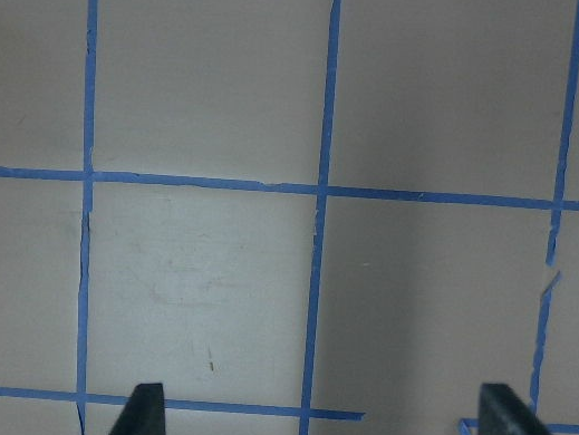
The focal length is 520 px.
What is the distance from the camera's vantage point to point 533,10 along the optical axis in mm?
488

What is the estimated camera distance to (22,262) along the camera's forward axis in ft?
1.736

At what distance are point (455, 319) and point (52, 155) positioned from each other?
1.442ft

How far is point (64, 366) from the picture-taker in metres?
0.549

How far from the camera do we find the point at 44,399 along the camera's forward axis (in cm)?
55.2

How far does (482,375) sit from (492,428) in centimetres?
45.8

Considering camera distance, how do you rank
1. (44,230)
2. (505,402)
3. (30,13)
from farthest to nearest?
(44,230), (30,13), (505,402)

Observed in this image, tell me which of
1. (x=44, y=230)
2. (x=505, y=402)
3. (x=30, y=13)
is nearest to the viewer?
(x=505, y=402)

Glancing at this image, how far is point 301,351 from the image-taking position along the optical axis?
0.548 metres

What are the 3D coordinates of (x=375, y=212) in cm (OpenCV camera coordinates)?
(8.6, -0.5, 52.4)

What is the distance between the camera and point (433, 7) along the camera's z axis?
0.488 metres

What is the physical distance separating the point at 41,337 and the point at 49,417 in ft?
0.293

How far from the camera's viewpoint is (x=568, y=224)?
1.729 feet

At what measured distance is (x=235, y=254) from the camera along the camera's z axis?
529mm

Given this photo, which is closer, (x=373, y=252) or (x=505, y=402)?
(x=505, y=402)

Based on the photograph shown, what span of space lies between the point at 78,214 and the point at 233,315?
187 mm

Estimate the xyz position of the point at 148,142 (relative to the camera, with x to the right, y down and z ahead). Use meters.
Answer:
(-0.138, -0.074, 0.511)

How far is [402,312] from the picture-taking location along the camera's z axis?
0.542 meters

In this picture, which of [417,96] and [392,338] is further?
[392,338]

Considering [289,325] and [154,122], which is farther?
[289,325]

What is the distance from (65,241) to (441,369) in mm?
410

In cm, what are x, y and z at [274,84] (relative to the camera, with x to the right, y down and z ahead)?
(-1.4, -12.9, 50.1)

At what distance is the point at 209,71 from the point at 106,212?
17.3 centimetres
